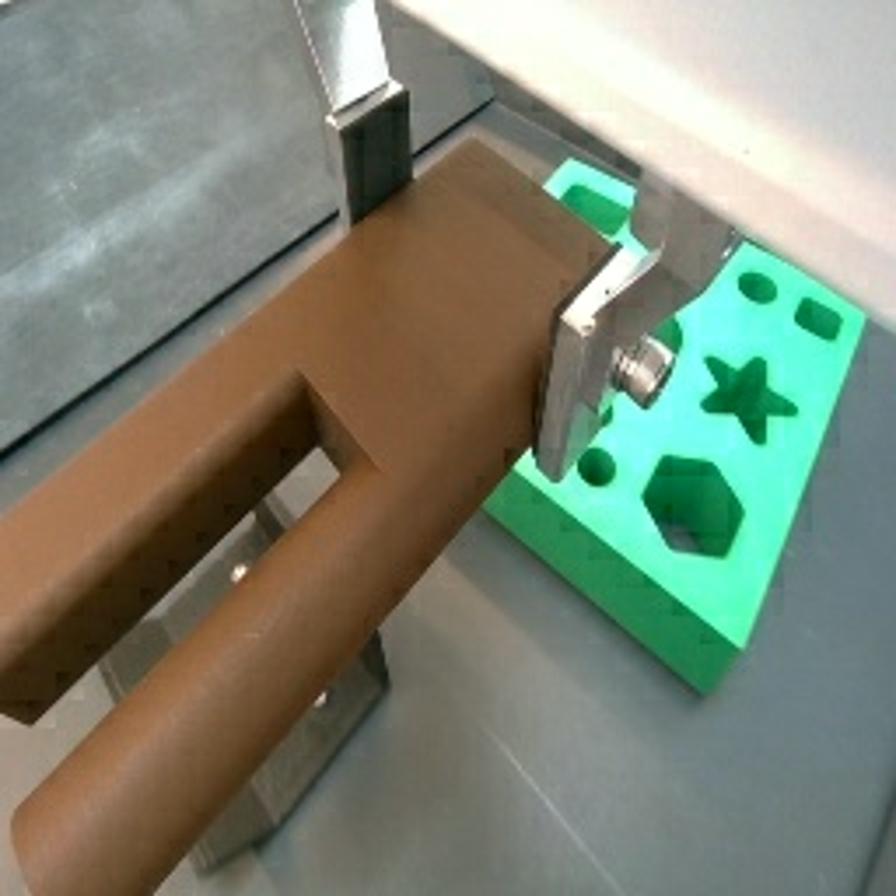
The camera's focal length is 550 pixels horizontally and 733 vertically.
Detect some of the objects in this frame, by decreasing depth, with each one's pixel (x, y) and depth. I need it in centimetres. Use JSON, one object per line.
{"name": "green shape sorter block", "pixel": [680, 512], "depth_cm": 33.3}
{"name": "gray metal bracket", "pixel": [288, 771], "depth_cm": 27.6}

